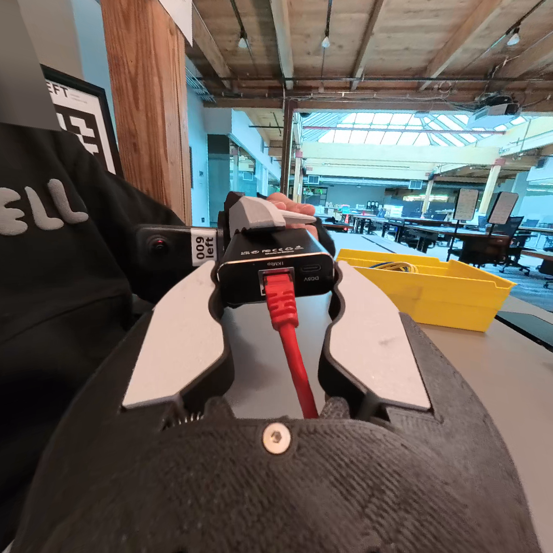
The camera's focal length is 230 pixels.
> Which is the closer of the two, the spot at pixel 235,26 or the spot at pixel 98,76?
The spot at pixel 98,76.
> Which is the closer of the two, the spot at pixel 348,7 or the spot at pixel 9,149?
The spot at pixel 9,149.
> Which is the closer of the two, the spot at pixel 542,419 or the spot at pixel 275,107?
The spot at pixel 542,419.
